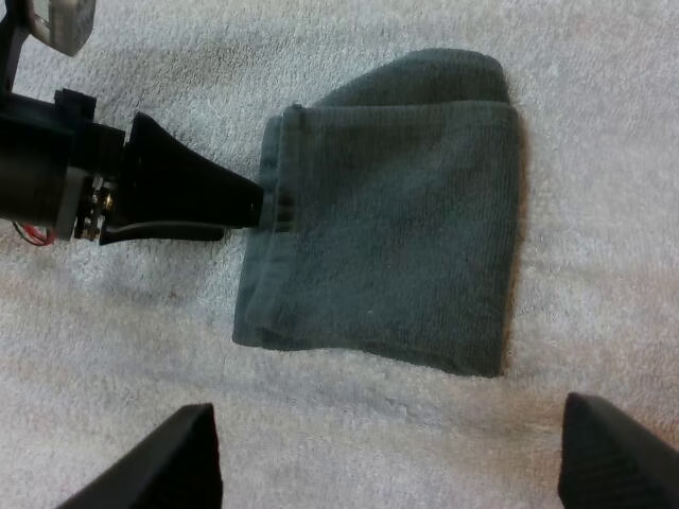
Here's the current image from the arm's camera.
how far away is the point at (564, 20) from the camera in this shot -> Its depth is about 34.6 centimeters.
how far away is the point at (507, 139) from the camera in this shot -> Its depth is about 34.2 centimeters.
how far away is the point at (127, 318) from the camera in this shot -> Its depth is about 40.4 centimeters.
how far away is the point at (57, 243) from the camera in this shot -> Its depth is about 43.1 centimeters.
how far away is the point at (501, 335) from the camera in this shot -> Its depth is about 32.8 centimeters.
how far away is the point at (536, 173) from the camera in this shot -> Its depth is about 33.7 centimeters.
